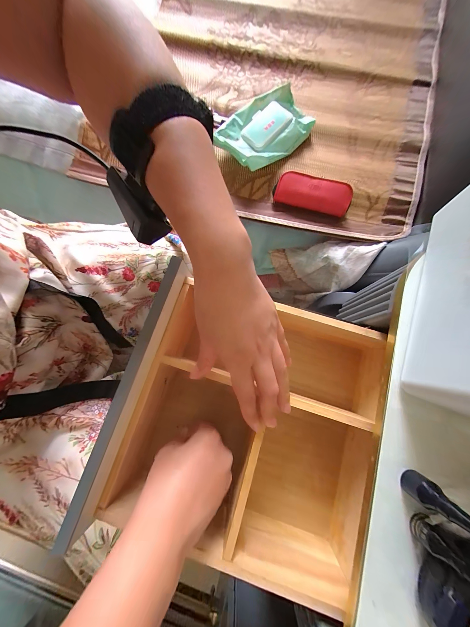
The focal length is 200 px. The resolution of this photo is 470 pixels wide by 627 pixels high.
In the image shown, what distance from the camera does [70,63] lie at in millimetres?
142

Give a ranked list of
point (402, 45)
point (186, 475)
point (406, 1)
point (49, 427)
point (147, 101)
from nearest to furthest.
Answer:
point (147, 101) → point (186, 475) → point (49, 427) → point (402, 45) → point (406, 1)

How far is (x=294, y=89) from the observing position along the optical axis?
0.472 meters

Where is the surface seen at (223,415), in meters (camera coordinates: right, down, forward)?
(-0.016, 0.140, 0.281)

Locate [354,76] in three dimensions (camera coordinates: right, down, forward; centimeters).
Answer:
(26.9, -53.3, 46.0)

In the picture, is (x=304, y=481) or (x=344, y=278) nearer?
(x=304, y=481)

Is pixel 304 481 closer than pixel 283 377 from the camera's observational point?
No

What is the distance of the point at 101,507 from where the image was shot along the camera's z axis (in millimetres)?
196

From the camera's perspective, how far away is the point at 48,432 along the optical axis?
302mm

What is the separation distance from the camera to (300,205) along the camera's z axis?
15.94 inches

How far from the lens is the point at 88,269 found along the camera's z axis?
0.346m

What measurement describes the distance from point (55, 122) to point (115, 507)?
2.530 feet

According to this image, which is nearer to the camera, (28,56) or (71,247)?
(28,56)

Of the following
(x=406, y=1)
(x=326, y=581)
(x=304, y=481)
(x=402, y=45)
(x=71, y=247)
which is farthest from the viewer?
(x=406, y=1)

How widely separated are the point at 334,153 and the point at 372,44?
0.327 metres

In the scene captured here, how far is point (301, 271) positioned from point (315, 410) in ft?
0.957

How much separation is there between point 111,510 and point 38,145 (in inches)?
30.38

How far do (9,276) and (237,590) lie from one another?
0.783 meters

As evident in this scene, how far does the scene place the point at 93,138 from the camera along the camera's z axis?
46.8cm

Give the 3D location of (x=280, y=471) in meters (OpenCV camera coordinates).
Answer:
(0.059, 0.208, 0.270)

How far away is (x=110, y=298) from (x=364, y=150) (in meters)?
0.575

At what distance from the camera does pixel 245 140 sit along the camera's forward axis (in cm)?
42.4

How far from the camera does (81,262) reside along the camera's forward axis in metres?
0.346
